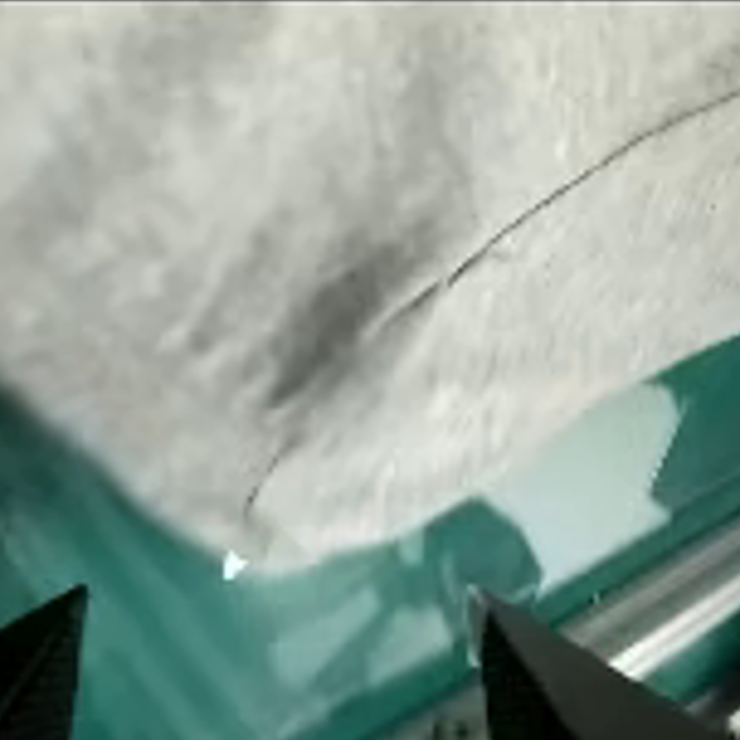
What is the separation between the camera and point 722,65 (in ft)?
0.621

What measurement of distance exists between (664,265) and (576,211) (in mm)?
34

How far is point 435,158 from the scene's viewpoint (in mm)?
158

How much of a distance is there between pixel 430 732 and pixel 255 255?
7.11 inches

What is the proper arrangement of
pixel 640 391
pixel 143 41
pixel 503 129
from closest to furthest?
pixel 143 41
pixel 503 129
pixel 640 391

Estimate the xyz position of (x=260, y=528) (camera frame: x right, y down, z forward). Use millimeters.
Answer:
(-17, 25, 183)

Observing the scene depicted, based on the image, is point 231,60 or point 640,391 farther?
point 640,391

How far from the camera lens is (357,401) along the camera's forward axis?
18.0cm

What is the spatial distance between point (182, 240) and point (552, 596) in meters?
0.184

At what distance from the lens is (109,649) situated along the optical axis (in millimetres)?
183

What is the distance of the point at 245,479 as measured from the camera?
173 millimetres

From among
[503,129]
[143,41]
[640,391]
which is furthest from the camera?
[640,391]

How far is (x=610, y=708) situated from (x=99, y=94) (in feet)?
0.251

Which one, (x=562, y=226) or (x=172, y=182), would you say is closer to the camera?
(x=172, y=182)

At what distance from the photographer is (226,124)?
132mm

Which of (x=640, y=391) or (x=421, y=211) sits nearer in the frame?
(x=421, y=211)

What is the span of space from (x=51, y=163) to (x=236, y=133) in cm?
2.3

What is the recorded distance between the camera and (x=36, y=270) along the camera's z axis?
0.413 feet

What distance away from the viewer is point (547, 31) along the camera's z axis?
6.20 inches

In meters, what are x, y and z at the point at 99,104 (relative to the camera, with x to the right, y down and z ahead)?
(-0.028, -0.027, 0.119)

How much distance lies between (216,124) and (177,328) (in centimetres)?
2.8

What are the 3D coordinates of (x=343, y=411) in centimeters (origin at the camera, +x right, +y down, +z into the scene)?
(-0.4, 0.6, 17.9)

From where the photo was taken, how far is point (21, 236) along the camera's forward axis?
0.122 metres
